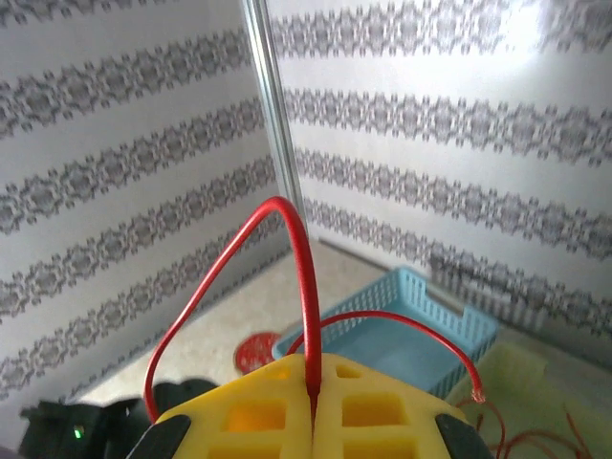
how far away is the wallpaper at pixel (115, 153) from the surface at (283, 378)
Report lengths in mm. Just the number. 684
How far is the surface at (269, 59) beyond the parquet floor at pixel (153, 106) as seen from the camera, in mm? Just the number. no parquet floor visible
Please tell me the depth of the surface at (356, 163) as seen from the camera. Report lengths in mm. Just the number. 771
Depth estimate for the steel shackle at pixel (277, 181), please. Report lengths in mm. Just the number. no steel shackle in view
